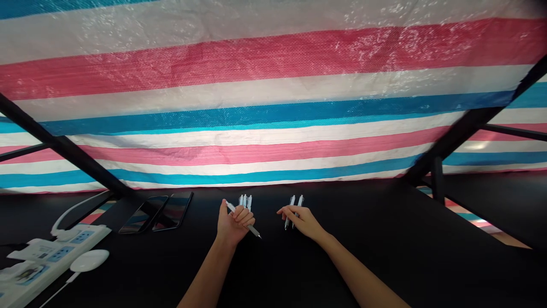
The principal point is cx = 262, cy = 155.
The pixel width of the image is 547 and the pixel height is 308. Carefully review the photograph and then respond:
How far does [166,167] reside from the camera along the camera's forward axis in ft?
1.34

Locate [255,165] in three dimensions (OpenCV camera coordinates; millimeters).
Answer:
(-21, 41, 398)

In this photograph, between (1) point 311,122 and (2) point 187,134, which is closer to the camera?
(1) point 311,122

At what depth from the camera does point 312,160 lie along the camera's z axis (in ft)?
1.32

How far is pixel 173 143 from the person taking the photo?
14.70 inches

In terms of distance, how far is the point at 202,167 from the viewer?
15.83 inches

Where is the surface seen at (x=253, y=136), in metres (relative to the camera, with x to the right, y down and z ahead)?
(-0.024, -0.059, 0.338)

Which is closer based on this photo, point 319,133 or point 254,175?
point 319,133

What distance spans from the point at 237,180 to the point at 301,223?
256 mm

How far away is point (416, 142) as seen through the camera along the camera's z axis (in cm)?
40.5

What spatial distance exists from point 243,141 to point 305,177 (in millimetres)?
281

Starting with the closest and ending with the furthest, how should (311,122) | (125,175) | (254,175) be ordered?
1. (311,122)
2. (254,175)
3. (125,175)

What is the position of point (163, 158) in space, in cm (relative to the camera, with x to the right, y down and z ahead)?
(-28.0, 1.6, 37.9)

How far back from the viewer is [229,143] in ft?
1.17

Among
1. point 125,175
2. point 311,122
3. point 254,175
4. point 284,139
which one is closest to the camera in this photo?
point 311,122

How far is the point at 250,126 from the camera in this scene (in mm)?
318

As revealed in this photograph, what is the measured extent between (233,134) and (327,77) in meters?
0.24

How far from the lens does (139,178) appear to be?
1.643 feet

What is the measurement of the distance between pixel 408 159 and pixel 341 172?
24.7cm

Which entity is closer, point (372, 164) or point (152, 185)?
point (372, 164)

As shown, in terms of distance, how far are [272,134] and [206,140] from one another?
0.581 feet

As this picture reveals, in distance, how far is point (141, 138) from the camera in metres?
0.38

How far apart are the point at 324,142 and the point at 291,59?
9.54 inches
